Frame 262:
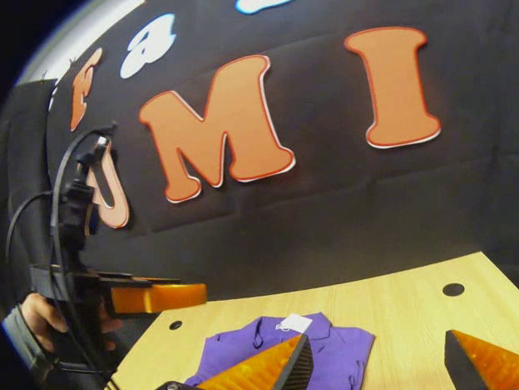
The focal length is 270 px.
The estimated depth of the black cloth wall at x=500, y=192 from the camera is 43.9 cm.
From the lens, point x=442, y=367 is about 26.6 cm away.
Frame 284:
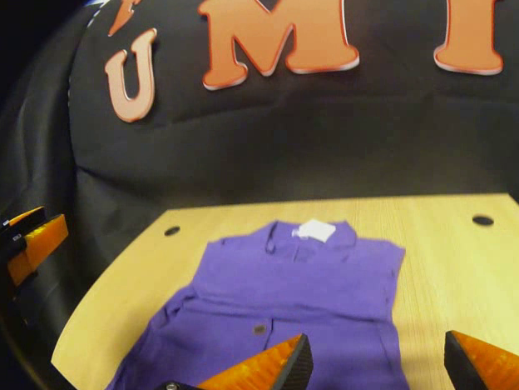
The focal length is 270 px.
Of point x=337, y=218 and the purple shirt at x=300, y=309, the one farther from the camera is point x=337, y=218.
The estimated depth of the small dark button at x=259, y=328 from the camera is 32.6 cm.
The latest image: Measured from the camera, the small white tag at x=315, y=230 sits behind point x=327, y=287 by 20.0 cm.
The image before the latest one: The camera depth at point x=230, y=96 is 54.6 cm.
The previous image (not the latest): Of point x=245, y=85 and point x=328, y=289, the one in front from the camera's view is point x=245, y=85.
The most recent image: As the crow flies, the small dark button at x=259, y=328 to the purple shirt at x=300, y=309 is 6.7 cm.
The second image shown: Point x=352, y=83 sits 49.4 cm from the camera.
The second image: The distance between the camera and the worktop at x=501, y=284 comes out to 26.7 cm.
